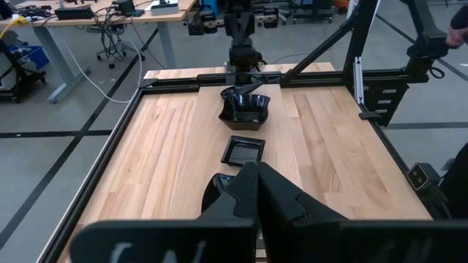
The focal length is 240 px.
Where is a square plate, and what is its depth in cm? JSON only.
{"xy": [244, 148], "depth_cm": 39.8}
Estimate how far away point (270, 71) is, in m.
0.846
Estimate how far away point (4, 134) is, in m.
2.085
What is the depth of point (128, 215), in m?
0.498
